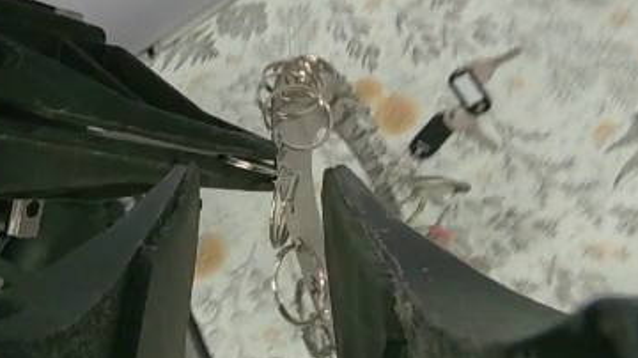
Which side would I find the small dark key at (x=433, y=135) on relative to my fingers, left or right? The answer is right.
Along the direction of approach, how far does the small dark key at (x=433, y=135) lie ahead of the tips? 0.257 m from the fingertips.
